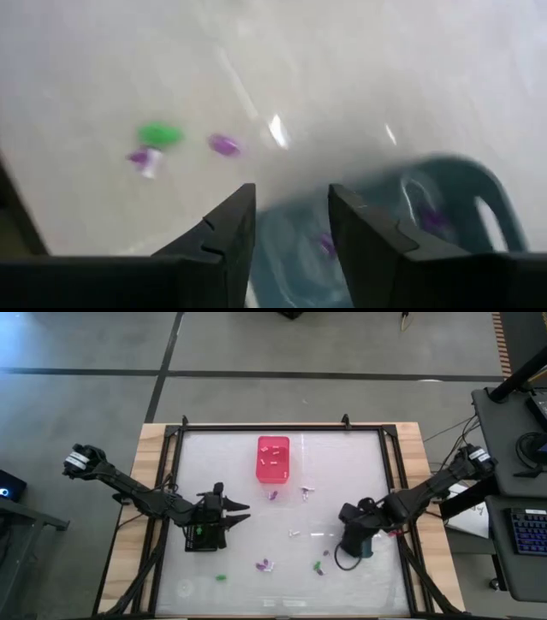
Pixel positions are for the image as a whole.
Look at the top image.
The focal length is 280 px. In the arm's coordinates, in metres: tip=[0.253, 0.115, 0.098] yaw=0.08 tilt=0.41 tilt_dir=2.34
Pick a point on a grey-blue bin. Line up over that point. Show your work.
Grey-blue bin: at (419, 205)
Where the gripper would land: (321, 171)
Offset right in the image ≈ 0.068 m
Offset up in the image ≈ -0.021 m
Image right, in the arm's axes = (cos(yaw), sin(yaw)) = (cos(0.08), sin(0.08)) = (0.997, 0.080)
Image up, in the arm's axes = (-sin(yaw), cos(yaw)) = (-0.080, 0.997)
Move = offset right × image right + offset up × image up = 0.068 × (0.997, 0.080) + (-0.021) × (-0.080, 0.997) = (0.069, -0.015) m
Target = tip + move = (0.253, 0.115) + (0.069, -0.015) = (0.322, 0.100) m
Distance to move = √(0.069² + (-0.015)²) = 0.071 m
Lined up to begin with (within 0.02 m)? 0.071 ≥ 0.02, so no
